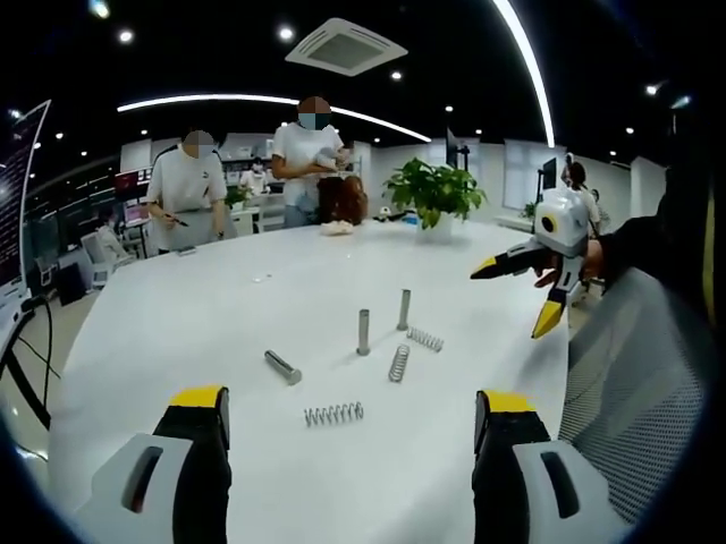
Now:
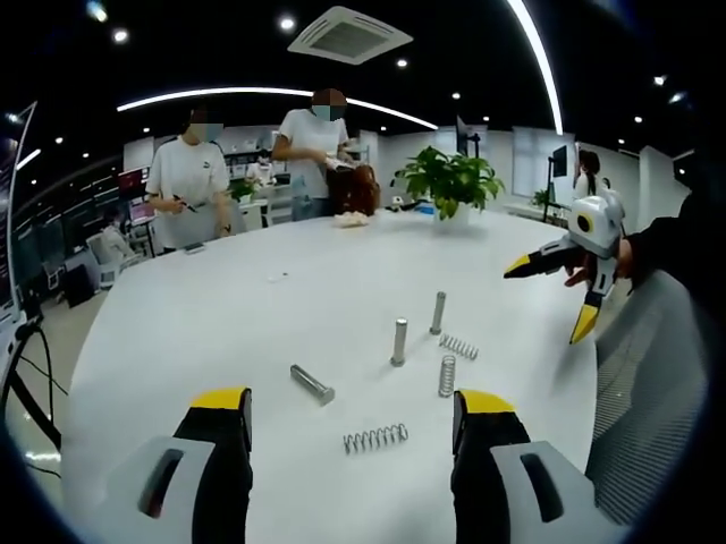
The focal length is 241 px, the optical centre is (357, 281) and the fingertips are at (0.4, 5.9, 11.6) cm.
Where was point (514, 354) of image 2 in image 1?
[480, 348]
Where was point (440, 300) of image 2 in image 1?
[406, 297]
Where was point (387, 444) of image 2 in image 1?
[344, 420]
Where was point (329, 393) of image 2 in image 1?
[296, 375]
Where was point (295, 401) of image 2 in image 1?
[266, 381]
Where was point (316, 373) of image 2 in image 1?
[286, 358]
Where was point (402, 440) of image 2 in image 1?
[358, 416]
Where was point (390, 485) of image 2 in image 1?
[344, 456]
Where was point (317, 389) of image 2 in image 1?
[285, 371]
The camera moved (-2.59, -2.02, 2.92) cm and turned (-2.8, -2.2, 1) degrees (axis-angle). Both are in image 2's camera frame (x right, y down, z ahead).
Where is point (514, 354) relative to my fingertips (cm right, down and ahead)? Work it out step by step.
In image 1: (480, 348)
Lens distortion: too large to triangulate
Estimated depth ≈ 25.2 cm
Right of the camera ≈ 20.2 cm
Down from the camera ≈ 9.3 cm
Offset = (right, down, depth) − fingertips = (20.2, 9.3, 25.2) − (0.4, 5.9, 11.6) = (19.8, 3.4, 13.6) cm
Would the fingertips close on that exact spot? no
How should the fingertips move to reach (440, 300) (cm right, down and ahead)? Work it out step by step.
In image 1: (406, 297)
Lens distortion: too large to triangulate
Estimated depth ≈ 28.7 cm
Right of the camera ≈ 10.3 cm
Down from the camera ≈ 2.4 cm
Offset = (right, down, depth) − fingertips = (10.3, 2.4, 28.7) − (0.4, 5.9, 11.6) = (9.9, -3.5, 17.1) cm
Would the fingertips close on that exact spot? no
